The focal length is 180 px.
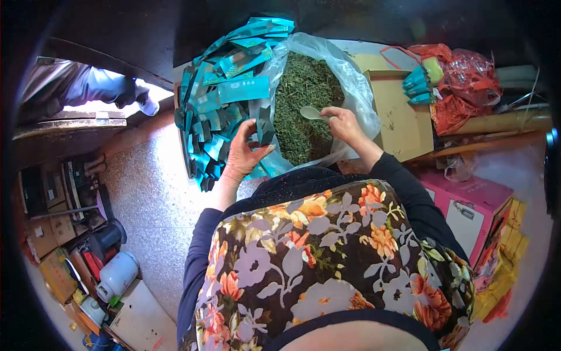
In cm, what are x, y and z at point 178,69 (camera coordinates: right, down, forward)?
(-40.0, -38.9, 49.5)

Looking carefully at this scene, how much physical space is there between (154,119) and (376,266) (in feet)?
4.78

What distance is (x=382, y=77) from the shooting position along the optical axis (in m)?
0.51

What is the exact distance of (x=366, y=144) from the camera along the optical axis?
0.35 meters

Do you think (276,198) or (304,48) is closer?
(276,198)

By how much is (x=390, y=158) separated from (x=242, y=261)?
1.093 feet

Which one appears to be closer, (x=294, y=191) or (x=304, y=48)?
(x=294, y=191)

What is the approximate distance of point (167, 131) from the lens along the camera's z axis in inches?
42.10

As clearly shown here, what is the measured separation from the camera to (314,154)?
54.6cm

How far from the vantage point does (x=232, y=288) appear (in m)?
0.14

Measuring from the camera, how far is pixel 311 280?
0.14 meters

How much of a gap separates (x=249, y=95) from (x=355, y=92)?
10.30 inches

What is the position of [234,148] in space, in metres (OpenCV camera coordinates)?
(-0.102, -0.051, 0.348)

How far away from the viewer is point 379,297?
4.26 inches

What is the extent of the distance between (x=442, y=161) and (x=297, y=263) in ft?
3.88

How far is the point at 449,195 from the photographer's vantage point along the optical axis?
655 mm

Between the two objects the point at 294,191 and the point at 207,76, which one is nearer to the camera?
the point at 294,191

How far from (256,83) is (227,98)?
0.276 feet

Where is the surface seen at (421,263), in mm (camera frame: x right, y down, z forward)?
(128, 84, 116)

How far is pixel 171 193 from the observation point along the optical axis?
1.16 meters

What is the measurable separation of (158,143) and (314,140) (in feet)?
3.89
